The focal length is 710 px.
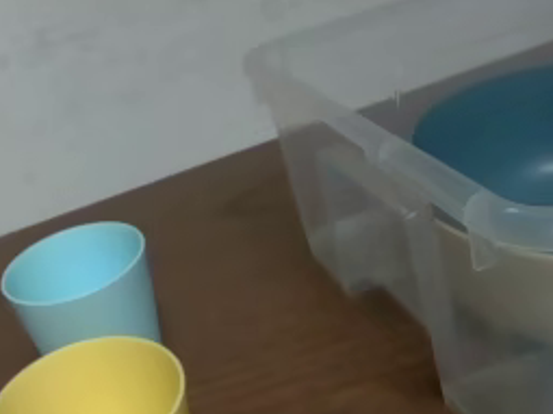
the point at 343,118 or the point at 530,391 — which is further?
the point at 343,118

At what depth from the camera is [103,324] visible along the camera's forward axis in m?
0.33

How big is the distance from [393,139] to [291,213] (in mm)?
255

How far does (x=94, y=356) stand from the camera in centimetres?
28.0

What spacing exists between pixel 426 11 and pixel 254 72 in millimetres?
114

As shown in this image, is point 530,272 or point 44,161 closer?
point 530,272

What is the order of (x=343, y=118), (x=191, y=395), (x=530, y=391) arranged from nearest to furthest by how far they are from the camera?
(x=530, y=391) → (x=343, y=118) → (x=191, y=395)

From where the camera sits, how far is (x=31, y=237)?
0.58 meters

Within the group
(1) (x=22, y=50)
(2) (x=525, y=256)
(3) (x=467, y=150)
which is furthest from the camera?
(1) (x=22, y=50)

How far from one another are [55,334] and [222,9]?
1.150 feet

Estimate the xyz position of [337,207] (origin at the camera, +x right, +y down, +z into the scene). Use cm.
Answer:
(3.0, 0.1, 38.7)

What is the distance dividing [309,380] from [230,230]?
0.18m

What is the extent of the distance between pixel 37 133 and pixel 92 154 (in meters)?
0.05

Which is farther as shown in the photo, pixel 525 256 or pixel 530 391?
pixel 530 391

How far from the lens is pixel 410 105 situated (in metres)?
0.46

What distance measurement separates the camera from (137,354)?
0.910 ft

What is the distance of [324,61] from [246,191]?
0.18 metres

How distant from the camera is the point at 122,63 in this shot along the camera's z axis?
57.7cm

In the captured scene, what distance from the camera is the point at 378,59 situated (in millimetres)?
438

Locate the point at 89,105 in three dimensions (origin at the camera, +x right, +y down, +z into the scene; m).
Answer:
(-0.156, -0.085, 0.579)

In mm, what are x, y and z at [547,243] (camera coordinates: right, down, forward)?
(75, 11, 214)

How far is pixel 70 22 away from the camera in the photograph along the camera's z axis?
54.9 centimetres

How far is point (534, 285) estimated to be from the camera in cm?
22.4
